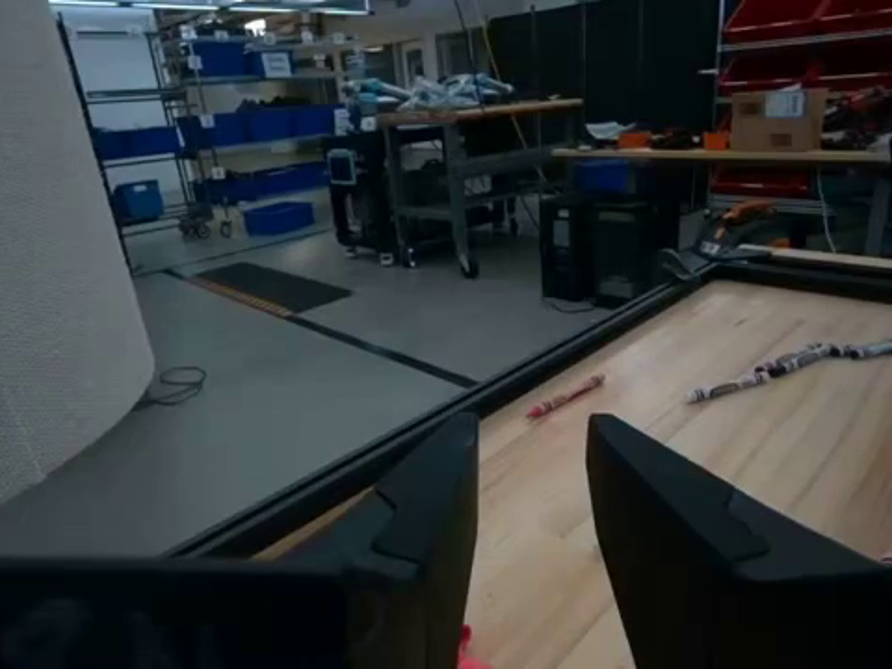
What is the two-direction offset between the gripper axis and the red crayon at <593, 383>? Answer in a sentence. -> To center the red crayon at <593, 383> on the tool axis, the gripper moves 8.3 centimetres to the right and 15.7 centimetres down.
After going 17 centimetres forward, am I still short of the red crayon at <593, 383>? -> Yes.
